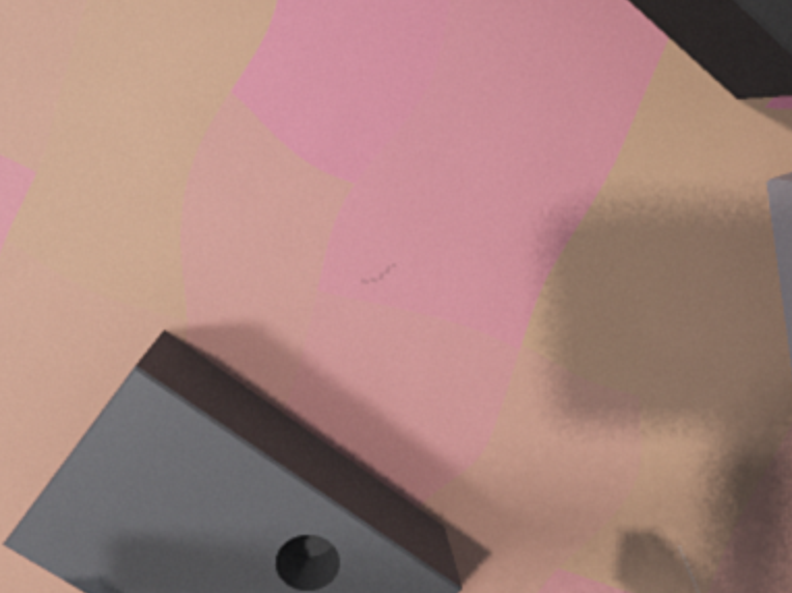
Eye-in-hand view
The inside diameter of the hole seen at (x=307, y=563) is 1.1 centimetres.
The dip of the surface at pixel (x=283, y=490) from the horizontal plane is 0 deg.
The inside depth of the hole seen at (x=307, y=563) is 1.1 centimetres.
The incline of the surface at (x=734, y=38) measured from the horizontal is 90 deg.
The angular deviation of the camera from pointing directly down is 13 deg.
